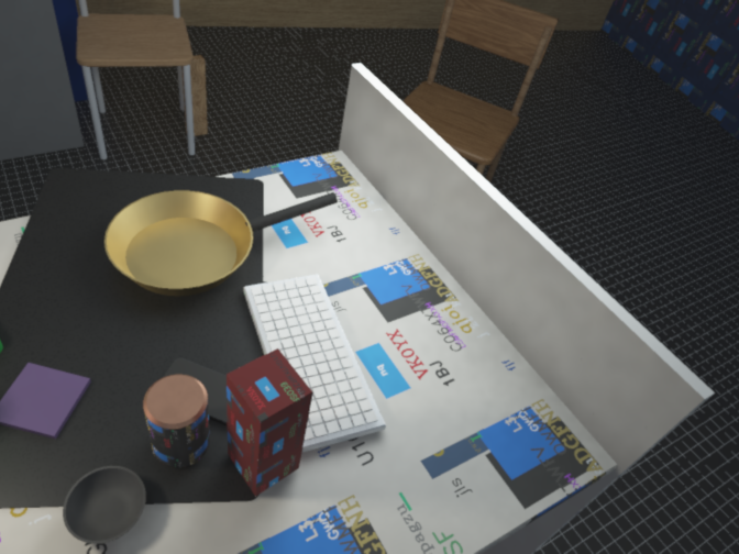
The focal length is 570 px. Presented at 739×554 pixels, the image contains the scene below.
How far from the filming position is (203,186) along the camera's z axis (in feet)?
3.641

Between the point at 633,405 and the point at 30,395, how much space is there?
812 mm

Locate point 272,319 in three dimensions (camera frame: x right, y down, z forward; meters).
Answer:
(-0.154, 0.067, 0.896)

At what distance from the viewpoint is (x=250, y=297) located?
91.9 centimetres

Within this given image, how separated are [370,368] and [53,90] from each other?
208.2cm

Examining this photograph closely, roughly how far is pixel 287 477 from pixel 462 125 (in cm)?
178.5

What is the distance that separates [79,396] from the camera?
29.79 inches

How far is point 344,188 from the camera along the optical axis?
3.887ft

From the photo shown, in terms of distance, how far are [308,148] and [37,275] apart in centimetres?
198.8

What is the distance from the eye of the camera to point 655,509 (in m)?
1.773

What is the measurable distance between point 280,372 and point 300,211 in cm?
45.3

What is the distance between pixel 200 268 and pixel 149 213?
0.503ft

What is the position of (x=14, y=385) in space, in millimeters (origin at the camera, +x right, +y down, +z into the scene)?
(-481, 147, 748)

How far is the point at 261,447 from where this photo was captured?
0.625 metres

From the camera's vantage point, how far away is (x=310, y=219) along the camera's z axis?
1.100 m

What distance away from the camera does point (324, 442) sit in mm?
770

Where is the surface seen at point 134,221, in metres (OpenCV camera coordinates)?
(-0.412, -0.097, 0.981)

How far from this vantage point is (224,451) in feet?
2.455
